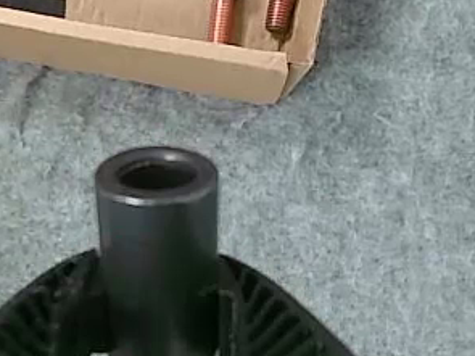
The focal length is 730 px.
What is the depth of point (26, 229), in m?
0.315
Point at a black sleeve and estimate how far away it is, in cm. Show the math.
Position in the image: (160, 211)
Endpoints: (102, 269), (216, 269)
Size in the image = 216 - 102 = 114 px
Physical size ≈ 2.0 cm
Depth = focal length * physical size / size in the image = 730 * 2.0 / 114 = 12.8 cm
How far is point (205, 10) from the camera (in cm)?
32.1
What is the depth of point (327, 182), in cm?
31.2
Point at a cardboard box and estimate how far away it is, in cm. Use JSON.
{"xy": [24, 41], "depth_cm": 27.7}
